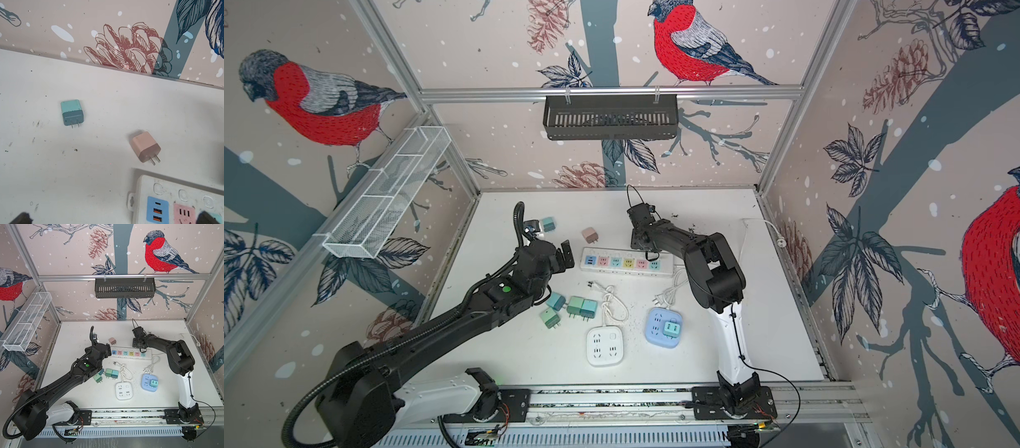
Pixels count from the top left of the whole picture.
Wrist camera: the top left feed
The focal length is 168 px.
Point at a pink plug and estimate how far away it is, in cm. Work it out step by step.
Location: (144, 146)
Edges: (136, 133), (152, 158)
Span in pixels = sqrt((152 - 136)^2 + (158 - 133)^2) = 30 px
Actual span: about 5.5 cm
Depth = focal length * actual span / span in pixels = 168 * 5.5 / 30 = 30.8 cm
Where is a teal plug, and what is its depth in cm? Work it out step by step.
Location: (72, 111)
Edges: (70, 100), (74, 124)
Span in pixels = sqrt((74 - 70)^2 + (124 - 100)^2) = 24 px
Actual span: about 5.1 cm
Depth = focal length * actual span / span in pixels = 168 * 5.1 / 24 = 35.7 cm
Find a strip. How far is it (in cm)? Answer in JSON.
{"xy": [183, 216], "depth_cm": 25.5}
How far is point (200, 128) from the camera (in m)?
0.40
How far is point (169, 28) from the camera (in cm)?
44.2
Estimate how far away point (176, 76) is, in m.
0.54
